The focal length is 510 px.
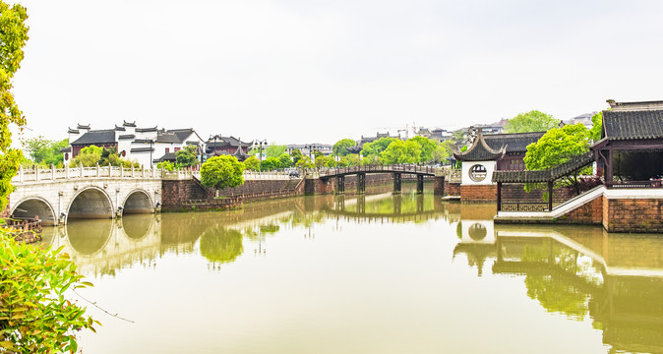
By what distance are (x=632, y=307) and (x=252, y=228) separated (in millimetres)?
18683

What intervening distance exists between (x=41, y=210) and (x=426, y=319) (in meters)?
21.3

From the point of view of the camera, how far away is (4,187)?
33.0 ft

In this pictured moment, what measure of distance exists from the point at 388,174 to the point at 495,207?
4228cm

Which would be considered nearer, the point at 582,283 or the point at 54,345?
the point at 54,345

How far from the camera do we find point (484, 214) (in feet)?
102

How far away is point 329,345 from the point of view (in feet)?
30.9

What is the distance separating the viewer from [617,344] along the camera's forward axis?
30.6ft

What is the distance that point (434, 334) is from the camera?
9875mm

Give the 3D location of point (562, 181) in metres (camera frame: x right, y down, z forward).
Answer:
(12.33, 0.24, 27.34)

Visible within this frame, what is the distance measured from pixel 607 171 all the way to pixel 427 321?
15052 millimetres

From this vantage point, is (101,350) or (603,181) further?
(603,181)

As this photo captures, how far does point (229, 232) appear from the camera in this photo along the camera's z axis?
25.1m

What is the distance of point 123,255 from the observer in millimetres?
19156

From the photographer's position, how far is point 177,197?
34812 mm

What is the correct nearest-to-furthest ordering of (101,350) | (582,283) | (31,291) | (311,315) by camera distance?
(31,291) → (101,350) → (311,315) → (582,283)

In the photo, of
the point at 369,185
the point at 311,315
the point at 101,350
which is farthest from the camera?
the point at 369,185

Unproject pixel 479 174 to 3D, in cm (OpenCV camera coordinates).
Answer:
(1133, -19, 3916)

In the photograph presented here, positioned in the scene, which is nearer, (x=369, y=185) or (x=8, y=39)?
(x=8, y=39)

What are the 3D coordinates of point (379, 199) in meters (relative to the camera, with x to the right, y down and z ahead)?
(4.53, 2.10, 48.62)

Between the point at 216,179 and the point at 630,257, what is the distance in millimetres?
26002

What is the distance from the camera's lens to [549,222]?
79.0ft

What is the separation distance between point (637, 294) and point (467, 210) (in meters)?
21.5
